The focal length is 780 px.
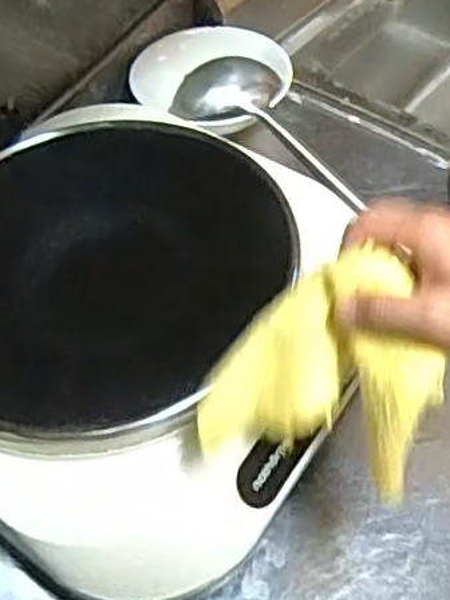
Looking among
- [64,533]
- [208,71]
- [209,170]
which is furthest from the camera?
[208,71]

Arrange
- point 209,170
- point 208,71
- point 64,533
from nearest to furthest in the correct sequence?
point 64,533 → point 209,170 → point 208,71

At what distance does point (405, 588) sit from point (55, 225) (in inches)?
13.09

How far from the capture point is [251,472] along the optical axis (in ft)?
1.55

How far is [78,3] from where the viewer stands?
643 millimetres

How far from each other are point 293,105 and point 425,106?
0.39 m

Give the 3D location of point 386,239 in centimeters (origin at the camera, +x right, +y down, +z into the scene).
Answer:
(8.3, -3.2, 39.8)

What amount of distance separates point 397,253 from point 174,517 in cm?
19.6

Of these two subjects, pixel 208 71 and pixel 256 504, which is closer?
pixel 256 504

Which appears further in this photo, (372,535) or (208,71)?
(208,71)

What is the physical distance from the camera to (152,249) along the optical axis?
1.976 feet

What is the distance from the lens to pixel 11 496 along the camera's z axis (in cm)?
47.3

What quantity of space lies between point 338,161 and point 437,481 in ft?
0.96

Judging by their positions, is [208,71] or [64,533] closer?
[64,533]

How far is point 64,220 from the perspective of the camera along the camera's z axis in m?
0.59

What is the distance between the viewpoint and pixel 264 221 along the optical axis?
61.9 centimetres

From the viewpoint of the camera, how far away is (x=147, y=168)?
2.003ft

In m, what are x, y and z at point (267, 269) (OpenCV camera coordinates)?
(0.033, -0.026, 0.612)

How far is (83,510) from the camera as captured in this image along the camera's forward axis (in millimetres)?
471

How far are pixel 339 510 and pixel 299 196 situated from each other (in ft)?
0.75

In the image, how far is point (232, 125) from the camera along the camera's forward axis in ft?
2.15

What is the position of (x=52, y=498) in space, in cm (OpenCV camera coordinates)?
(-9.3, 10.4, 47.4)
